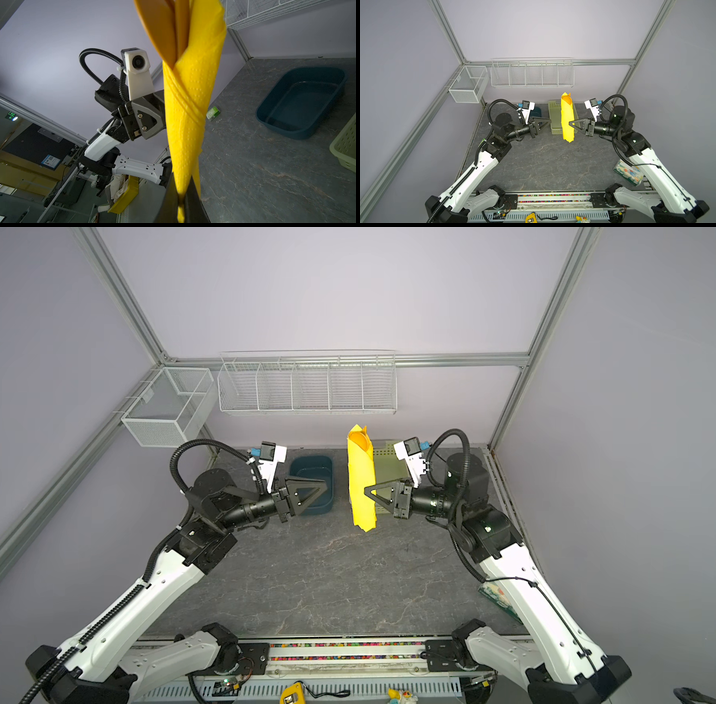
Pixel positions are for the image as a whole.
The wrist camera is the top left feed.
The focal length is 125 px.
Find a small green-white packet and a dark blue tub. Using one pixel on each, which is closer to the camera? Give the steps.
Small green-white packet: pixel (212, 113), depth ≈ 71.5 cm
Dark blue tub: pixel (300, 131), depth ≈ 34.3 cm
Compare the depths: 34.3 < 71.5
Answer: dark blue tub
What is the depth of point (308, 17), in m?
0.454
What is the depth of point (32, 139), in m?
0.669
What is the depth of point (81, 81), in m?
0.632
